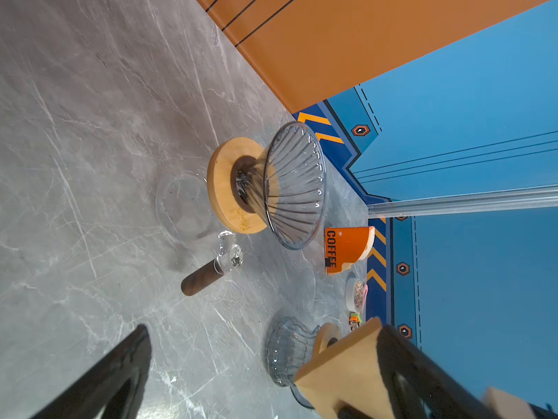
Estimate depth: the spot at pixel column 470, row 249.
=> Approximately 806 millimetres
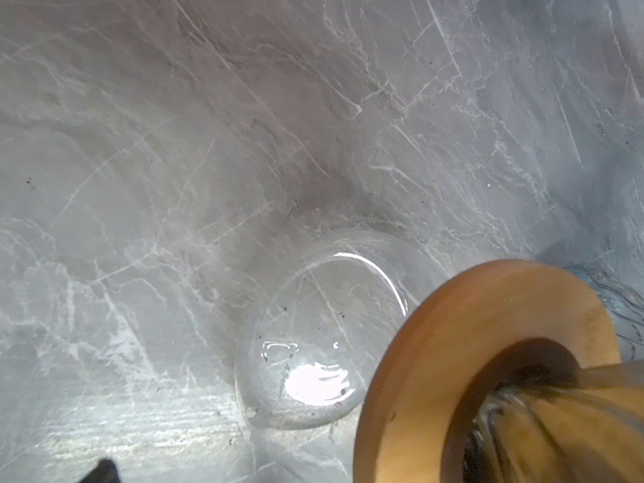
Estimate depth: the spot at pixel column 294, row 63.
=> Approximately 215 millimetres
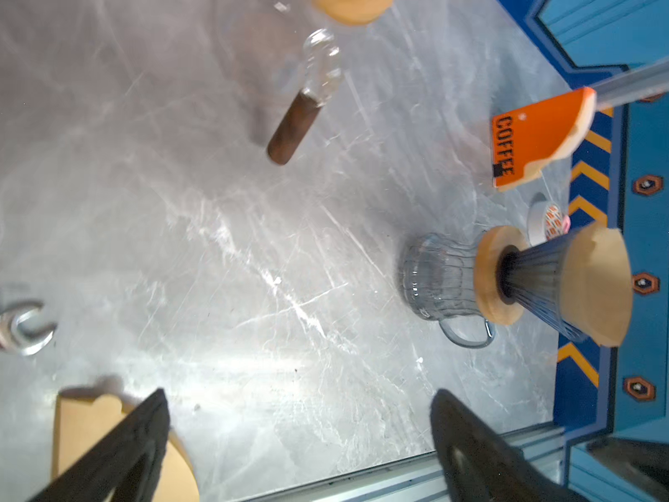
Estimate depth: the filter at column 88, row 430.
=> Approximately 185 millimetres
